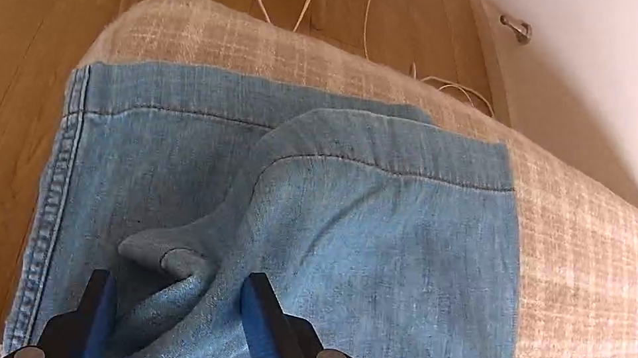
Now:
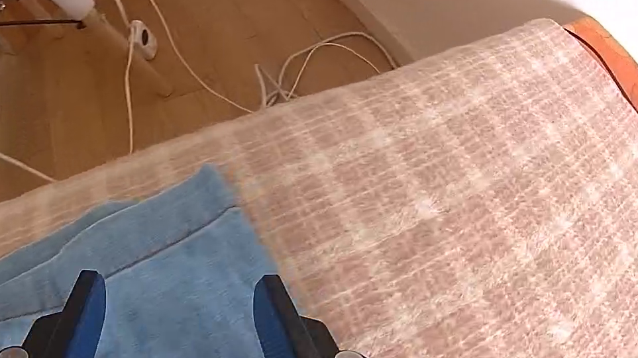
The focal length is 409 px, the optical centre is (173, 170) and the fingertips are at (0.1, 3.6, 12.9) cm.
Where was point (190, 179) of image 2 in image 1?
[490, 144]
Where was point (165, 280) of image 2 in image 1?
[462, 214]
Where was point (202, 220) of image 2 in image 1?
[495, 184]
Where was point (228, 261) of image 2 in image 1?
[498, 230]
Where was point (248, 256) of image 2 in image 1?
[508, 236]
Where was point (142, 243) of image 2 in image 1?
[450, 169]
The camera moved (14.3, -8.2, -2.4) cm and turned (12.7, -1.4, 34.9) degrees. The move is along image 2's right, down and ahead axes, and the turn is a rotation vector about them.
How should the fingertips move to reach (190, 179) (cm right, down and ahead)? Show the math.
In image 1: (490, 144)
Lens distortion: too large to triangulate
Depth by eye ≈ 21.7 cm
Right of the camera = (x - centre x) * depth / focal length = (190 - 173) * 21.7 / 409 = 0.9 cm
Down from the camera = (y - centre y) * depth / focal length = (179 - 170) * 21.7 / 409 = 0.5 cm
From the fingertips = (right, down, depth) - fingertips = (0.9, 0.5, 21.7) - (0.1, 3.6, 12.9) = (0.8, -3.1, 8.8) cm
Between the fingers? no
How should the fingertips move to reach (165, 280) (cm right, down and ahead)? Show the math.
In image 1: (462, 214)
Lens distortion: too large to triangulate
Depth by eye ≈ 18.6 cm
Right of the camera ≈ -0.3 cm
Down from the camera ≈ 5.2 cm
From the fingertips = (right, down, depth) - fingertips = (-0.3, 5.2, 18.6) - (0.1, 3.6, 12.9) = (-0.4, 1.6, 5.7) cm
Between the fingers? no
